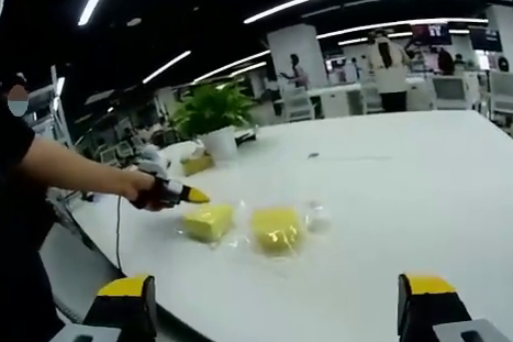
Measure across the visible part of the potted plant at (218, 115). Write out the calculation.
Actual size ~ 26.8 cm
Edge pixels: (200, 139), (239, 89)
Apparent size = sqrt((239 - 200)**2 + (139 - 89)**2) = 63 px
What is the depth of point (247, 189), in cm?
61.4
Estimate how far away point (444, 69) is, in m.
1.763
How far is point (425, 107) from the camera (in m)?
2.486
